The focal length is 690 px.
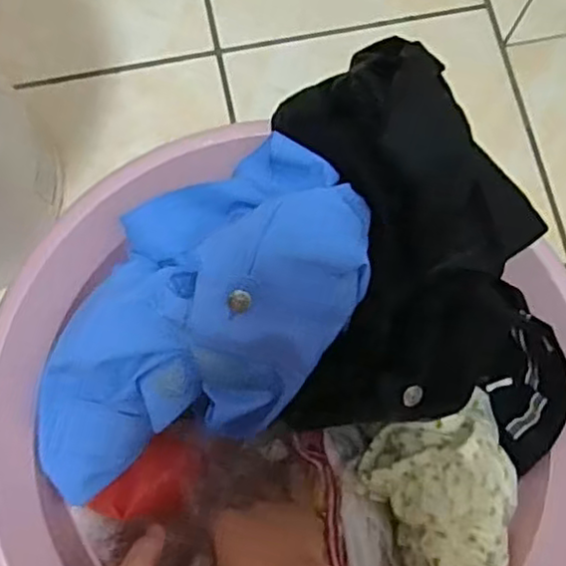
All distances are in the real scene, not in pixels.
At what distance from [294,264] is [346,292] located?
0.148 feet

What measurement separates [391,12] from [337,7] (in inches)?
2.39

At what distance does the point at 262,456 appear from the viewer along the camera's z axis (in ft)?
1.90

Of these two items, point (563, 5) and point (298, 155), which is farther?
point (563, 5)

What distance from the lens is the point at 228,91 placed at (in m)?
0.74

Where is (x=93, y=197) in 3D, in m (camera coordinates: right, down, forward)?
(-0.144, -0.065, 0.523)

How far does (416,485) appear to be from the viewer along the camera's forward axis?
50.9 centimetres

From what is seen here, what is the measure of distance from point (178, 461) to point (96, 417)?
0.281ft

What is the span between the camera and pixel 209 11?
30.10 inches

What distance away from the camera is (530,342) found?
19.51 inches

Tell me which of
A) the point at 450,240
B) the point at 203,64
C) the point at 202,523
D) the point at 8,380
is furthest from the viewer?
the point at 203,64

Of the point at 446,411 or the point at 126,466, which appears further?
the point at 126,466

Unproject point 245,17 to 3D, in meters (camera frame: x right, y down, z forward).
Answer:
(-0.042, -0.297, 0.772)

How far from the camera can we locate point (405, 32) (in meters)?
0.78

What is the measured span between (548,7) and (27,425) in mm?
704

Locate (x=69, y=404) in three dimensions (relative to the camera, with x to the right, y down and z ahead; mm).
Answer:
(-156, 88, 506)

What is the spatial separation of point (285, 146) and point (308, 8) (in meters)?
0.35

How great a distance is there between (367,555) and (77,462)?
0.757ft

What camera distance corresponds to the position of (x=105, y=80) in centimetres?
72.5

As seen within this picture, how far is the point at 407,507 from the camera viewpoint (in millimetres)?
509

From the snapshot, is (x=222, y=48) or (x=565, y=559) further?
(x=222, y=48)

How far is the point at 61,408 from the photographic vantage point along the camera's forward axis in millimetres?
505

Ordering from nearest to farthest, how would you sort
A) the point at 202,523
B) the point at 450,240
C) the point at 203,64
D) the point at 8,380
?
the point at 450,240, the point at 8,380, the point at 202,523, the point at 203,64
